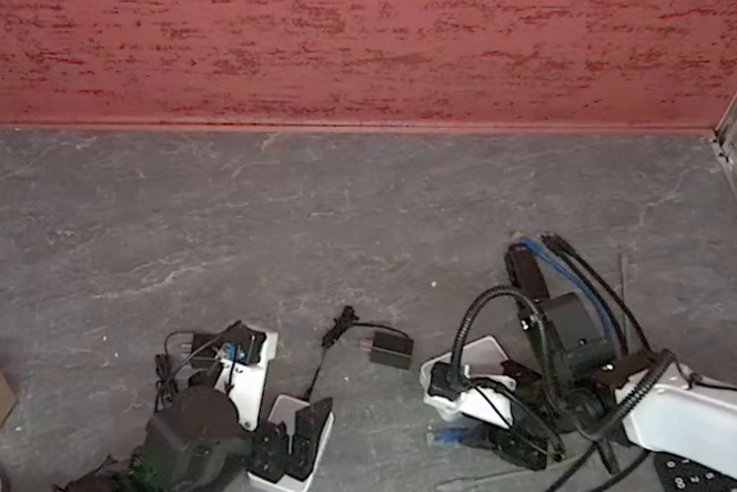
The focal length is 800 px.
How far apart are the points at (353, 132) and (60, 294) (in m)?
0.498
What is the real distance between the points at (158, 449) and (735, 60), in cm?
100.7
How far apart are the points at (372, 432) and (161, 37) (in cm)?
61.2
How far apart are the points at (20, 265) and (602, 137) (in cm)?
87.6
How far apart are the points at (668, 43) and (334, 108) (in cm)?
49.4
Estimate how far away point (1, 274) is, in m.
1.068
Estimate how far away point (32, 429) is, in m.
0.933
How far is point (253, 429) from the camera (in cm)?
74.7
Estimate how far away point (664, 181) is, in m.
1.190
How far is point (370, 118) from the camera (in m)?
1.264
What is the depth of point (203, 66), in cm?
118.3
